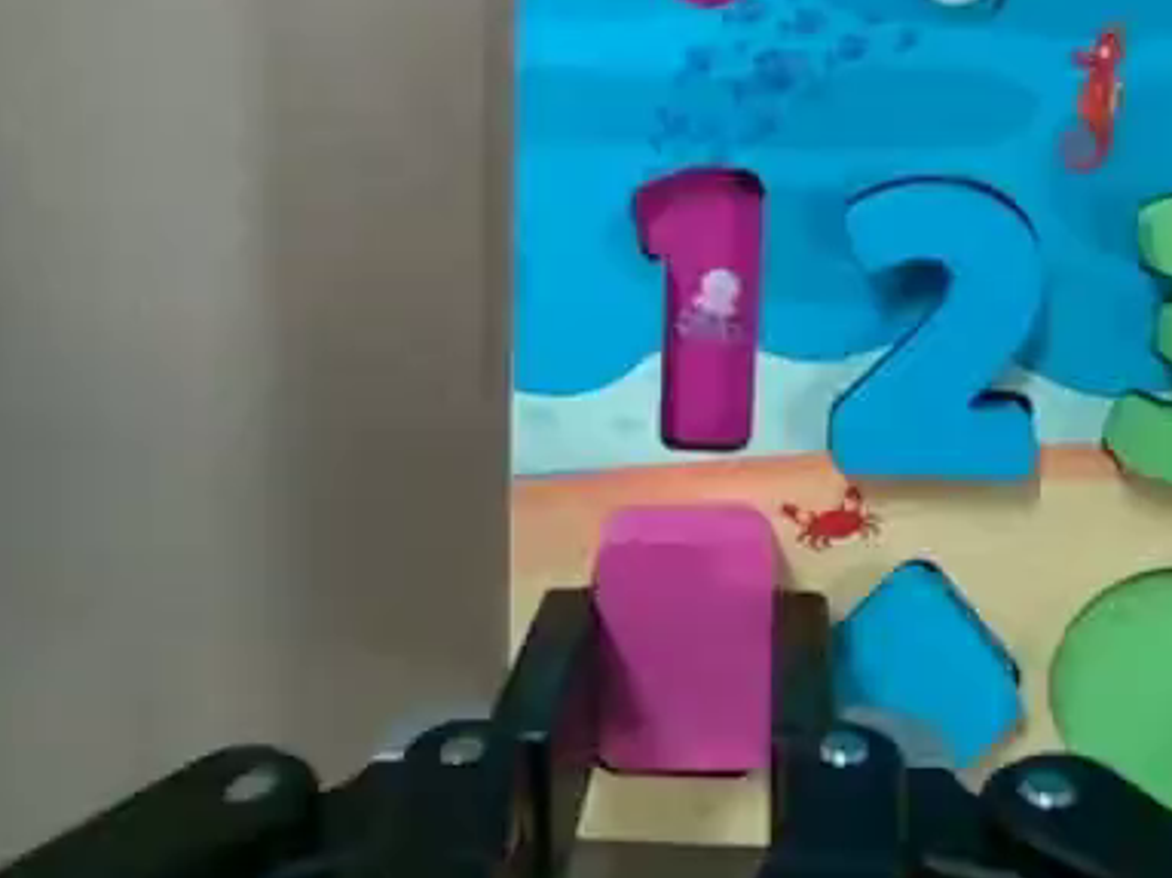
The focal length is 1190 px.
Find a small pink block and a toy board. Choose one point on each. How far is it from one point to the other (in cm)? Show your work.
Small pink block: at (690, 576), depth ≈ 14.9 cm
Toy board: at (1124, 38), depth ≈ 16.4 cm
Offset across the image ≈ 9.2 cm
Depth offset = 16.4 − 14.9 = 1.5 cm
Total distance = √(offset across the image² + depth offset²) = √(9.2² + 1.5²) = 9.3 cm
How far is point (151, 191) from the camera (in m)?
0.169
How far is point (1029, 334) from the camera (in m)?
0.170
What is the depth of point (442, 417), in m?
0.175
